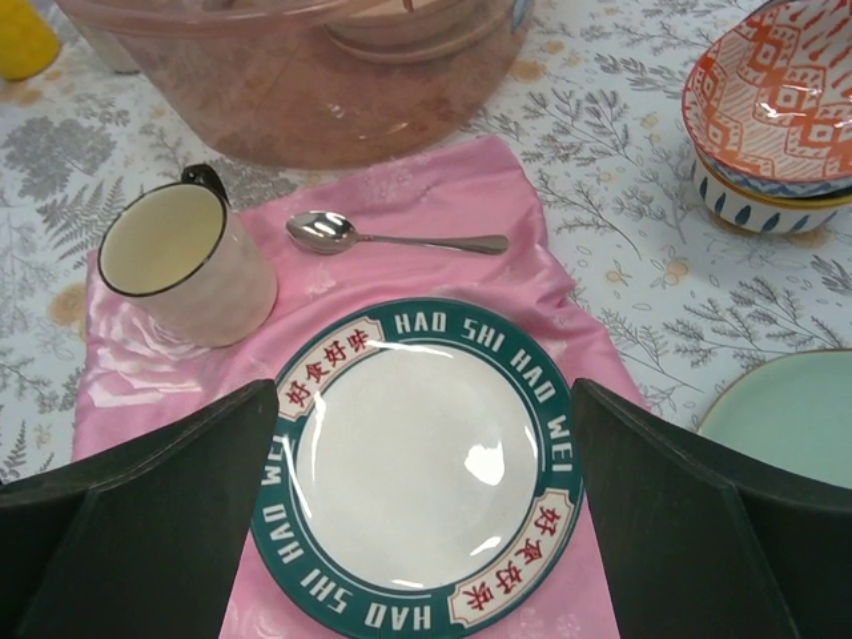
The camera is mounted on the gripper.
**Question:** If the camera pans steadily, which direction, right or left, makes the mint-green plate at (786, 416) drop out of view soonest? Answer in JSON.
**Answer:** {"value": "left"}

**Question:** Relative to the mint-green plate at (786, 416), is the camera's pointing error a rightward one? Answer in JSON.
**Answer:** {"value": "no"}

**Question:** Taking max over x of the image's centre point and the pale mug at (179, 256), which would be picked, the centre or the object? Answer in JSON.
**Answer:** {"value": "the centre"}

